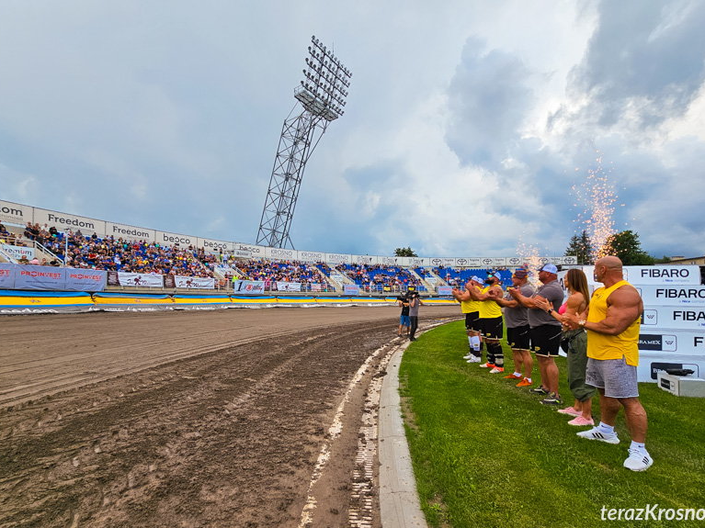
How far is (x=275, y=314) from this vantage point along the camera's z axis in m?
21.1

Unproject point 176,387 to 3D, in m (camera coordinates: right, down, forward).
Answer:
(-3.05, 2.14, 5.50)

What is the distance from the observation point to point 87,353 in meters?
7.40

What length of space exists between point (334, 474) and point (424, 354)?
631 cm

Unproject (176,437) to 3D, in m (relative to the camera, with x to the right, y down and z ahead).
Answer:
(-2.10, 2.07, 3.80)

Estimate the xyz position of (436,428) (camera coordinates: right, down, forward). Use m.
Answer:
(1.01, 2.03, 4.07)

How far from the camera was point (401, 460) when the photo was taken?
3436 mm

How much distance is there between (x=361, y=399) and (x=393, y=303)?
35.7 meters

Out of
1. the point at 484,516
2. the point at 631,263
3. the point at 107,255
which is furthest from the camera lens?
the point at 631,263

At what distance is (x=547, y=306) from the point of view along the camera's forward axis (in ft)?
16.1

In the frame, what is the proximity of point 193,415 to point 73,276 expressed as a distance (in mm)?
19155

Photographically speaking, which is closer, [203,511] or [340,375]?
[203,511]

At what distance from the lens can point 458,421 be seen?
4.30 metres

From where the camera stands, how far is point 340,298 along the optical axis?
37.9m

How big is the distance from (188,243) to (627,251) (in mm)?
70873

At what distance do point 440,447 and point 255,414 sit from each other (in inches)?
101

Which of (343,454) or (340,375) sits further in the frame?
(340,375)

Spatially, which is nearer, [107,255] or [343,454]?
[343,454]

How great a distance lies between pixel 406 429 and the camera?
4.15 meters

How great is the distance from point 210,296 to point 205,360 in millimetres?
20409

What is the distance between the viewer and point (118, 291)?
20459 mm

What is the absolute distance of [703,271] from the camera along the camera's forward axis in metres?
36.4

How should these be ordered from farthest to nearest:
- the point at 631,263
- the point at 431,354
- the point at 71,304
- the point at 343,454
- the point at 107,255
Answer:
1. the point at 631,263
2. the point at 107,255
3. the point at 71,304
4. the point at 431,354
5. the point at 343,454
